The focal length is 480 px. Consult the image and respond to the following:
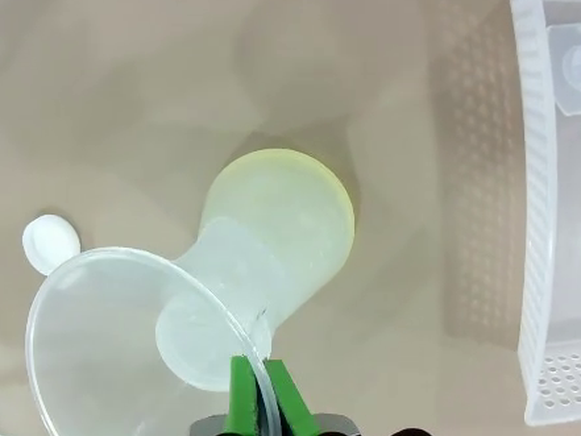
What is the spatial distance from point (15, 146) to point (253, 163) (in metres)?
0.212

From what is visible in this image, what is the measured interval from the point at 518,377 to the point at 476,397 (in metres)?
0.039

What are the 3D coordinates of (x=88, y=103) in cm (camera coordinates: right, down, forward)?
(-15.1, -8.9, 33.5)

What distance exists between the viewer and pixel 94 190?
35.7 cm

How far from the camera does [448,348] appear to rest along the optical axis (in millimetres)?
349

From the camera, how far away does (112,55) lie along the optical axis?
0.321 meters

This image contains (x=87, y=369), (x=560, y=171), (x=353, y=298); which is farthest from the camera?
(x=353, y=298)

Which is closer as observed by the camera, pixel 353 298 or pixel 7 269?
pixel 353 298

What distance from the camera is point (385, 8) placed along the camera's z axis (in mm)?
285

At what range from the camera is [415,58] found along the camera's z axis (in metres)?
0.292

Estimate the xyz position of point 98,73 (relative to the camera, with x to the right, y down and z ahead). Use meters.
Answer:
(-0.141, -0.110, 0.327)

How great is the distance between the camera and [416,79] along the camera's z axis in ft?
0.973

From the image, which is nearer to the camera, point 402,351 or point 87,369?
point 87,369

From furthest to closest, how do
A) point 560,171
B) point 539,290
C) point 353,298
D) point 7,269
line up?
point 7,269 → point 353,298 → point 560,171 → point 539,290

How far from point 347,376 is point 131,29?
31.3 cm

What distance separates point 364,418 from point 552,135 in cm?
27.5

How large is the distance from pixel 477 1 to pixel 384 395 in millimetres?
305

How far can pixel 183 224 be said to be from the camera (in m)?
0.354

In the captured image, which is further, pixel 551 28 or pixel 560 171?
pixel 560 171

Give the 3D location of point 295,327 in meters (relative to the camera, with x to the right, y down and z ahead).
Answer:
(0.005, 0.085, 0.366)

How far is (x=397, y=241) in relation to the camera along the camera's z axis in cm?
33.2

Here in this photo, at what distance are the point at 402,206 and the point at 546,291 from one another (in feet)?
0.372

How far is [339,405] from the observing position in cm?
38.2
